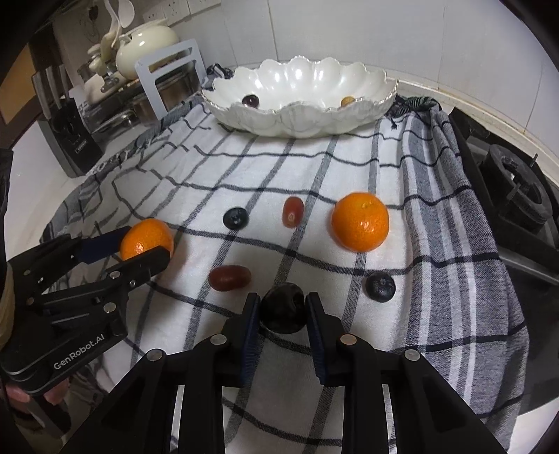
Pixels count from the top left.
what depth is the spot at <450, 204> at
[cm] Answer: 14.5 centimetres or so.
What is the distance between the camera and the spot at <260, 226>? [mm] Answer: The depth is 185 millimetres.
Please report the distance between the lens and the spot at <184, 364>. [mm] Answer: The depth is 61 millimetres.
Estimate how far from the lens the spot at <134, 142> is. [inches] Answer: Approximately 13.2 inches.
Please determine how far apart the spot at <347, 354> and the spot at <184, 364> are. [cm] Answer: Roughly 5.9 centimetres.
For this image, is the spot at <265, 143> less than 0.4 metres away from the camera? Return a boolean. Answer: True
